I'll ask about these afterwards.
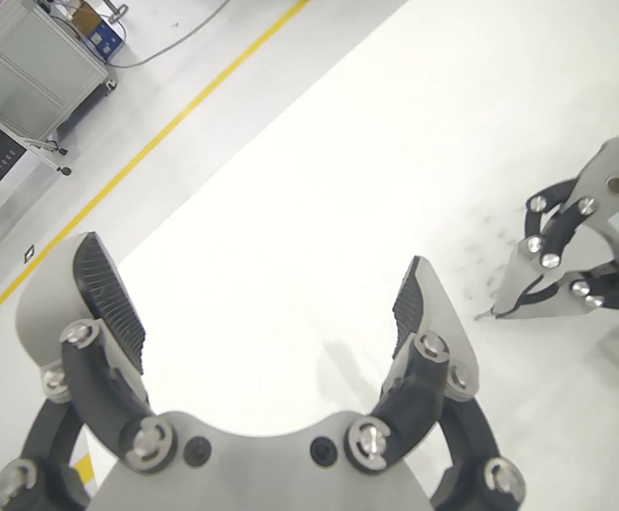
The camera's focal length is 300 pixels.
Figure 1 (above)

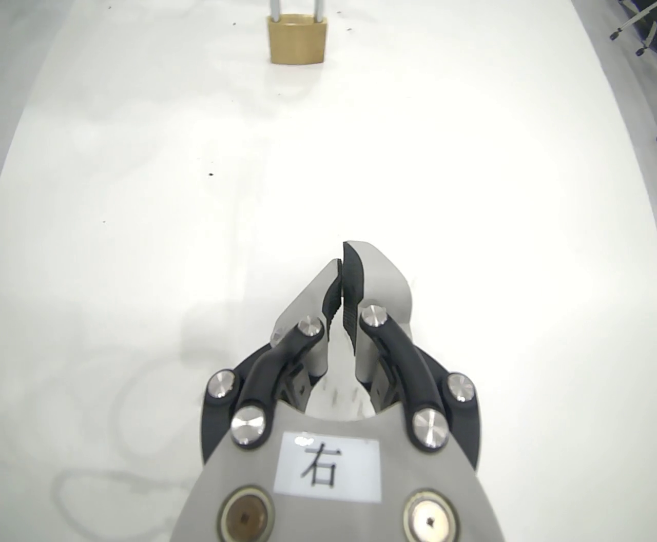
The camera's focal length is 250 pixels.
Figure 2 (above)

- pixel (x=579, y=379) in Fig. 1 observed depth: 0.24 meters
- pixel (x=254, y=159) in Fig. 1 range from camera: 0.43 meters
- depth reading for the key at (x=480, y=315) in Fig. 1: 0.28 meters
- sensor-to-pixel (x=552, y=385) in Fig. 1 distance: 0.25 meters
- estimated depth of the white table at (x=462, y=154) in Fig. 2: 0.21 meters
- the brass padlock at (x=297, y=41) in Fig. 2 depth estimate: 0.19 meters
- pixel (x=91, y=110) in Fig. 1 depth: 2.41 meters
